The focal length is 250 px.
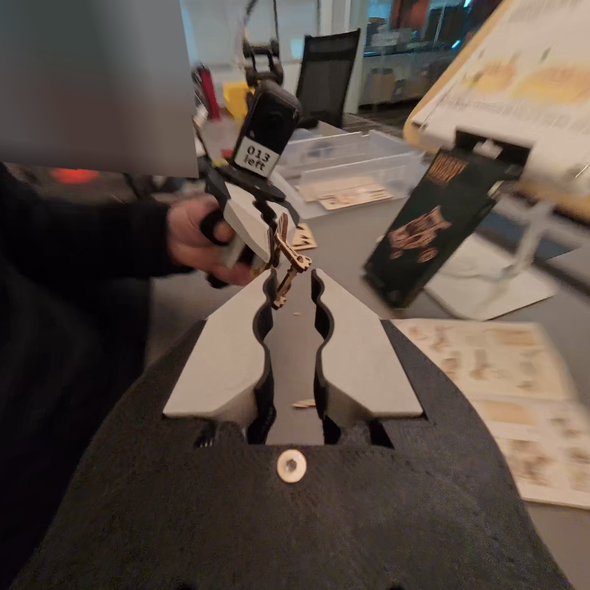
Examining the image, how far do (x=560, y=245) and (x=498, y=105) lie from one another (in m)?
0.300

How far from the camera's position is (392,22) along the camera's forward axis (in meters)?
3.980

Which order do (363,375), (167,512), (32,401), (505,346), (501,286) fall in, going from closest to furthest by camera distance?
(167,512), (363,375), (32,401), (505,346), (501,286)

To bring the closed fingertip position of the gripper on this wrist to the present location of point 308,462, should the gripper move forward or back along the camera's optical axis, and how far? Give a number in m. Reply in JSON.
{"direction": "back", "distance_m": 0.102}

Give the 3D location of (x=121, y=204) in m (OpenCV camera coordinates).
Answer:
(-0.202, -0.105, 0.287)

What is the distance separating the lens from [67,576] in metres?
0.037

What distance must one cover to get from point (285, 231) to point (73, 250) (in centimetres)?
27.9

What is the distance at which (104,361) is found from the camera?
269 mm

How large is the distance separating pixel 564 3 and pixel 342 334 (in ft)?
1.566

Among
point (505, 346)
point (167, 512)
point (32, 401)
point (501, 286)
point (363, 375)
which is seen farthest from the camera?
point (501, 286)

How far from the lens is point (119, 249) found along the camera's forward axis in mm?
288

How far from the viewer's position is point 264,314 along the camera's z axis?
0.324ft

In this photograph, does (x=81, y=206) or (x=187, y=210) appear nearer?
(x=187, y=210)

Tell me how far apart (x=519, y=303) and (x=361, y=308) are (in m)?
0.367

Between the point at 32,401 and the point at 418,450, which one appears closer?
the point at 418,450

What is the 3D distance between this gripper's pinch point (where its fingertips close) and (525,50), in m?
0.406

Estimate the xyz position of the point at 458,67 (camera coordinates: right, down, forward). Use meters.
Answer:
(0.233, -0.324, 0.353)

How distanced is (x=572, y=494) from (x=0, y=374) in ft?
1.440

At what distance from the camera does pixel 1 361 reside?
177mm

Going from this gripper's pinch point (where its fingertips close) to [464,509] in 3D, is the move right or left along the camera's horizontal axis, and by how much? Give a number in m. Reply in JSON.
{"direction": "right", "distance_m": 0.030}

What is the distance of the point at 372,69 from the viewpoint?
422.7cm

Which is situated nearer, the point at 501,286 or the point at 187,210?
the point at 187,210

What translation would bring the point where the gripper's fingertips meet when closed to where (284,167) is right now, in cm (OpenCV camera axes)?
(-2.7, -31.6, 48.8)

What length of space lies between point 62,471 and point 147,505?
0.251 m

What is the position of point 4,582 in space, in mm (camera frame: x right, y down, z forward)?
(-202, 200, 172)

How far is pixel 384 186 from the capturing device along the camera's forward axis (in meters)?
0.550

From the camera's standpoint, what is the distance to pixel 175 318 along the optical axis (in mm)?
347
